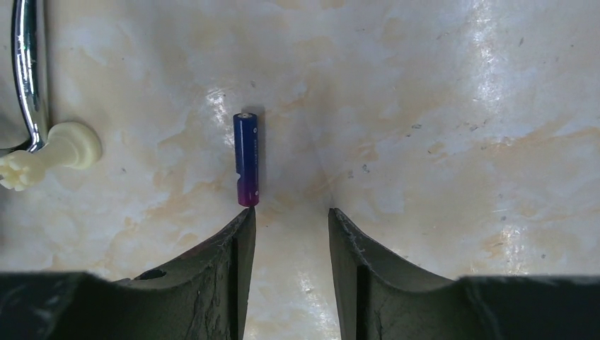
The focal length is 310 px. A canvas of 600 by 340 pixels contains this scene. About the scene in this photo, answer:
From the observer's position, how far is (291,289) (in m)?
0.178

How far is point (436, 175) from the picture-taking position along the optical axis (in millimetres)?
135

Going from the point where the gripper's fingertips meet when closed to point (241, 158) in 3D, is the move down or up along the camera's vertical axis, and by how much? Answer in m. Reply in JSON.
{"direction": "up", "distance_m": 0.027}

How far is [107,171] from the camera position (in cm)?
16.0

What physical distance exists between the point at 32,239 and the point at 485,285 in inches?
9.83

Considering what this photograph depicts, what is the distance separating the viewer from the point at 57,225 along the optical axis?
18.4cm

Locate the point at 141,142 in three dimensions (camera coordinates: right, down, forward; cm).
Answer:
(-7.8, -1.5, 14.9)

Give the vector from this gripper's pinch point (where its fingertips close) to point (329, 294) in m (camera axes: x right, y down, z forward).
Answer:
(0.021, 0.050, 0.026)

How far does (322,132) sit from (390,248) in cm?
7.0

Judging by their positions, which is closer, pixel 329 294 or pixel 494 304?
pixel 494 304

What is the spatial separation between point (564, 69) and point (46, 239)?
11.02 inches

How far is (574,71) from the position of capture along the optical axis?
0.110 metres

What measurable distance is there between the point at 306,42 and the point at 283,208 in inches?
3.07

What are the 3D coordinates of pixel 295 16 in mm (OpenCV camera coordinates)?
(-2, -59, 115)

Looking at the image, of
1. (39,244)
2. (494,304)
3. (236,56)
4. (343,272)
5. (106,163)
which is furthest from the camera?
(39,244)

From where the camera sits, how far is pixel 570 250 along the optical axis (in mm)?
141

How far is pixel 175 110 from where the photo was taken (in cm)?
14.0

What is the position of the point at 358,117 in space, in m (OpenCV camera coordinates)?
(0.024, -0.023, 0.129)

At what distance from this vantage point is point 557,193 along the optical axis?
0.428ft

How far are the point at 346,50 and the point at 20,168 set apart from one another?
0.451ft

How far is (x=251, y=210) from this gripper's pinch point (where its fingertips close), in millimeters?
20

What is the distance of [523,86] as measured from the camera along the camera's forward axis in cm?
11.4

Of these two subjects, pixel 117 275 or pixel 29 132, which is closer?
pixel 29 132

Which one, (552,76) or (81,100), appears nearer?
(552,76)

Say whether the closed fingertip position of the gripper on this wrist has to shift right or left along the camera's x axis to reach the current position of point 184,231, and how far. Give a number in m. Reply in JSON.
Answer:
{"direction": "left", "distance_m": 0.061}

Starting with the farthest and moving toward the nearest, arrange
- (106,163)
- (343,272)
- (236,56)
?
(106,163) → (236,56) → (343,272)

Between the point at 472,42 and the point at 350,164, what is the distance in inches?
2.59
